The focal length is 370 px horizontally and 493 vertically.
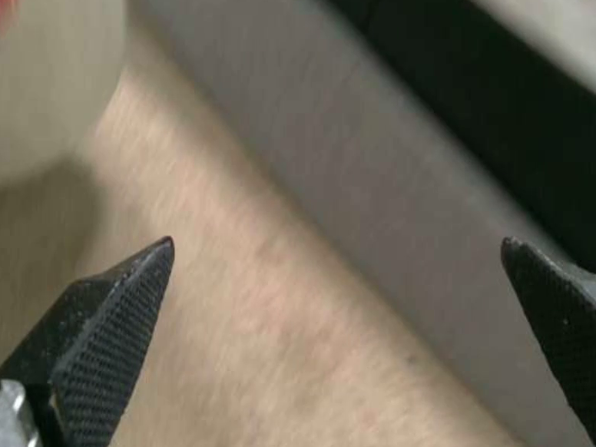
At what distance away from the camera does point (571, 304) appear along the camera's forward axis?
0.291 feet

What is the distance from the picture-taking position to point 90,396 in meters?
0.076

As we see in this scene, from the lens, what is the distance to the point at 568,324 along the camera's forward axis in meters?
0.089

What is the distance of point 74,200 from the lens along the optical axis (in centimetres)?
36.7

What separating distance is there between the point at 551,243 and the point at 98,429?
47.1 centimetres

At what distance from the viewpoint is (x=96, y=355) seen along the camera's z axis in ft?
0.258

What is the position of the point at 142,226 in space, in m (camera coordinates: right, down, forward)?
(-0.158, 0.003, 0.381)

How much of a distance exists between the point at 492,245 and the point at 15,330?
487 millimetres

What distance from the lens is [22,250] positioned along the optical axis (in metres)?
0.323

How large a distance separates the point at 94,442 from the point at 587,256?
19.15 inches

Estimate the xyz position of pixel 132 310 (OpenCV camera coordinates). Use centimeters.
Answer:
(-4.2, 1.7, 9.4)

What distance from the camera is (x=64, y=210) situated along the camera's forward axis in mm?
356

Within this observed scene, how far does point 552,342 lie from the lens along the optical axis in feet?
0.313

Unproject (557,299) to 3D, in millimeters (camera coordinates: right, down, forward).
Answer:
(67, 15, 94)

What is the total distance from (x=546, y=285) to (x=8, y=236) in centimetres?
38.9

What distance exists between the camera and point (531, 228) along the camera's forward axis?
0.418m
